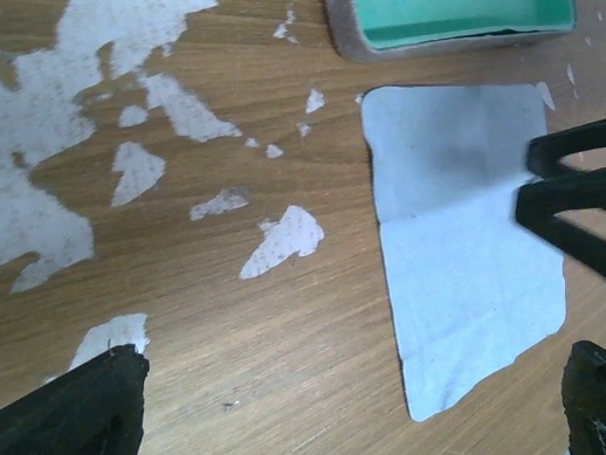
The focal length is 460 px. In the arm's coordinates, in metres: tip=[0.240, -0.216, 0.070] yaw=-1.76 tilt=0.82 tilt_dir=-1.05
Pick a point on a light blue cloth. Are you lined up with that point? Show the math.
Light blue cloth: pixel (475, 284)
Where the gripper would land if it went straight down: (230, 327)
Error right in the picture ≈ 0.123 m
Error up in the picture ≈ 0.003 m
Picture right, in the arm's axes = (cos(yaw), sin(yaw)) = (cos(-1.76), sin(-1.76)) = (-0.188, -0.982)
Picture up, in the arm's axes = (-sin(yaw), cos(yaw)) = (0.982, -0.188)
Move = error right * picture right + error up * picture up = 0.123 * (-0.188, -0.982) + 0.003 * (0.982, -0.188) = (-0.020, -0.121) m
Goal = tip + move = (0.240, -0.216) + (-0.020, -0.121) = (0.220, -0.337) m
Length of the move = sqrt((-0.020)^2 + (-0.121)^2) = 0.123 m
Lined up (within 0.02 m)? 0.123 >= 0.02, so no
